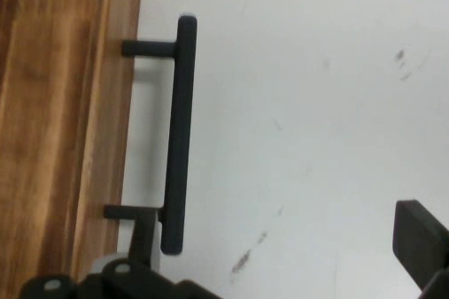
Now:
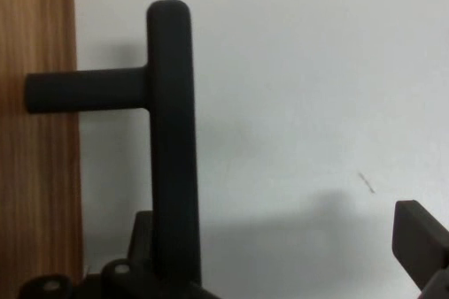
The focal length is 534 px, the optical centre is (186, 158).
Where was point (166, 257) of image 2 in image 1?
[177, 116]
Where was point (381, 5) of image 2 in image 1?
[291, 43]
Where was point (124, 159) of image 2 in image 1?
[156, 103]
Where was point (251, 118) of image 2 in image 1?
[223, 89]
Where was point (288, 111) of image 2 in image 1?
[242, 87]
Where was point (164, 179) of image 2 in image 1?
[180, 86]
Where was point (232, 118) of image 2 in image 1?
[213, 88]
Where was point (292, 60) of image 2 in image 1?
[246, 64]
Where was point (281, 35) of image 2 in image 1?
[242, 52]
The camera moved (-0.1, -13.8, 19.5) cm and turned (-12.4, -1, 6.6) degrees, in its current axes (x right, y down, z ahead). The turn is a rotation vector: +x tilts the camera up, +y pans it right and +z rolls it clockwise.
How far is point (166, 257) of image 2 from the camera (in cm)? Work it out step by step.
Match in image 1: (177, 116)
Lens distortion: small
Without the rotation = (177, 116) rotated by (12.4, 1, -6.6) degrees = (174, -3)
Parallax in y = -3 − 257 = -260 px
Pixels from centre = -3 − 158 = -161 px
Depth = (focal length × move down − pixels from centre × move ahead) ÷ parallax = (534 × (-13.8) − (-161) × 19.5) ÷ (-260) = (-7369.2 − (-3139.5)) ÷ (-260) = -4229.7 ÷ (-260) = 16.3 cm
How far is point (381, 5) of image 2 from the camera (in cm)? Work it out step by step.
Match in image 1: (291, 43)
Lens distortion: small
Without the rotation = (291, 43) rotated by (12.4, 1, -6.6) degrees = (287, -100)
Parallax in y = -100 − 5 = -105 px
Pixels from centre = -100 − 158 = -258 px
Depth = (focal length × move down − pixels from centre × move ahead) ÷ parallax = (534 × (-13.8) − (-258) × 19.5) ÷ (-105) = (-7369.2 − (-5031)) ÷ (-105) = -2338.2 ÷ (-105) = 22.3 cm
